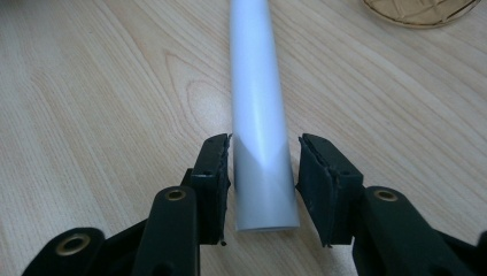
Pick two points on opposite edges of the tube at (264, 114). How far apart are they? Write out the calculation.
Physical span ~ 2.0 cm
Edges: (233, 116), (284, 113)
Span in pixels = sqrt((284 - 233)**2 + (116 - 113)**2) = 51 px
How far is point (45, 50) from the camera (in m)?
0.166
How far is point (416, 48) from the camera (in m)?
0.141
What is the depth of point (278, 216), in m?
0.084
